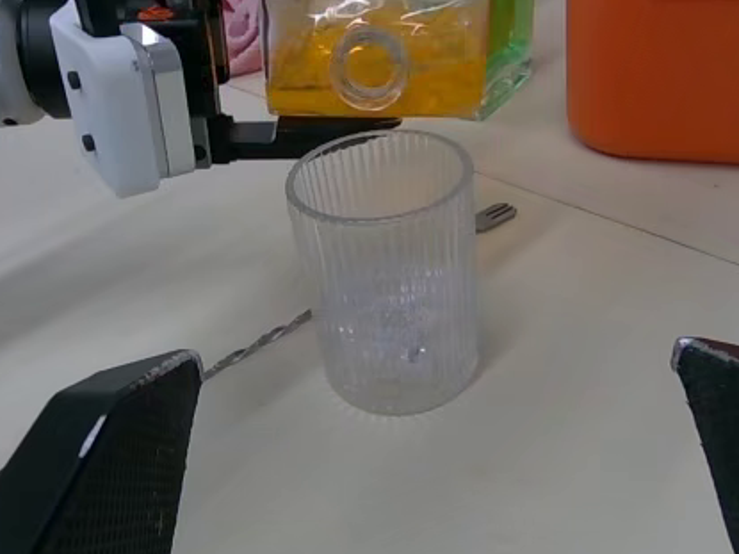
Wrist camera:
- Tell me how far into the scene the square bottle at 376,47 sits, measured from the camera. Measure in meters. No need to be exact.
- 0.26m
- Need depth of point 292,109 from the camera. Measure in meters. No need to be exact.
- 0.27m
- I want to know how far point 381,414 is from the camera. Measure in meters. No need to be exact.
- 0.28m
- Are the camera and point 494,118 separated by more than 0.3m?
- yep
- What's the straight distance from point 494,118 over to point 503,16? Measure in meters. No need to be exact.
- 0.07m
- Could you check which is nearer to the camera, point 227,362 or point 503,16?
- point 227,362
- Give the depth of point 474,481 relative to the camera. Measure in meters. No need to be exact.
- 0.25m
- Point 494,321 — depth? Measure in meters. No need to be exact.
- 0.32m
